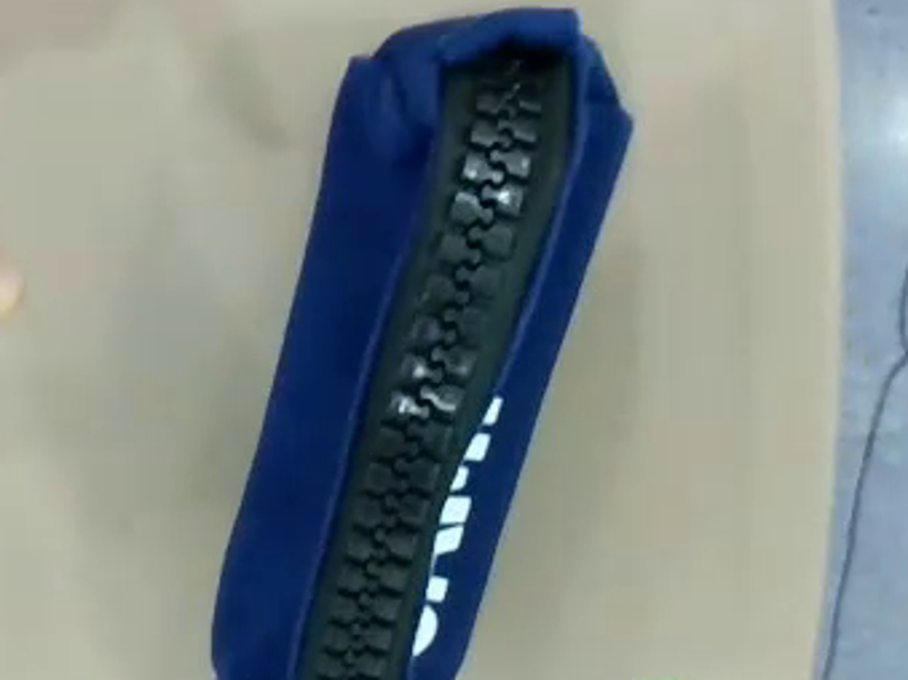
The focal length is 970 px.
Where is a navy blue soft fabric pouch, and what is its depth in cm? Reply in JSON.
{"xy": [483, 132], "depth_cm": 18.1}
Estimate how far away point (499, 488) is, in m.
0.283
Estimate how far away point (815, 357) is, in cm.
26.7
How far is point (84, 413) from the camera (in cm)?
30.2
